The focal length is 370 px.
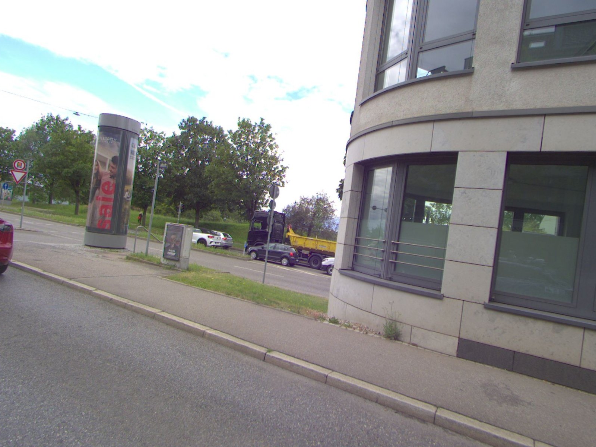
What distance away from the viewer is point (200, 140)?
45633mm

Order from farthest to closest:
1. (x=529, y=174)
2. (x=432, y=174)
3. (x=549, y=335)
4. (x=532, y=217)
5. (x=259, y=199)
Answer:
1. (x=259, y=199)
2. (x=432, y=174)
3. (x=529, y=174)
4. (x=532, y=217)
5. (x=549, y=335)

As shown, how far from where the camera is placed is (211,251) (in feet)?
83.5

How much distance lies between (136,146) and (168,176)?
25263 mm

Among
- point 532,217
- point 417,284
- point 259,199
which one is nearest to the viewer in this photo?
point 532,217

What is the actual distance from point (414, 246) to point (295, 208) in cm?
3472

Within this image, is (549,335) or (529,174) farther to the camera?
(529,174)

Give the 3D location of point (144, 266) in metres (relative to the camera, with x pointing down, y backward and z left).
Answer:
(1.11, -9.84, 4.07)

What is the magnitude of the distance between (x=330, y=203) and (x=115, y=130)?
92.7ft

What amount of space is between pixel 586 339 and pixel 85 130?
167ft

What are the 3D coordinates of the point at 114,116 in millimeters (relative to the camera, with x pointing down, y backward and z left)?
(-3777, -13792, 6757)

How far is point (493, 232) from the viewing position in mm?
4864

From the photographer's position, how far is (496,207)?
4.85m

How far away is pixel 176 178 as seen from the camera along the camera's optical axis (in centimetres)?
4156

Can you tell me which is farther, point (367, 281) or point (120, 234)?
point (120, 234)

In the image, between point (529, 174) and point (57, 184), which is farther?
point (57, 184)

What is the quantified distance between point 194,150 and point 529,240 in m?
38.8

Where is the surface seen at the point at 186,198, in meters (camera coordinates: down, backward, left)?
(-2.56, -39.55, 11.91)

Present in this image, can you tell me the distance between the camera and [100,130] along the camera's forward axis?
45.5 feet

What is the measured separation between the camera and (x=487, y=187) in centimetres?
497

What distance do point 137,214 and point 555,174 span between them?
166 ft

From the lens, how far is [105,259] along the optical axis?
10.5 meters

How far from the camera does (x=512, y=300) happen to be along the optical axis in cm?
485
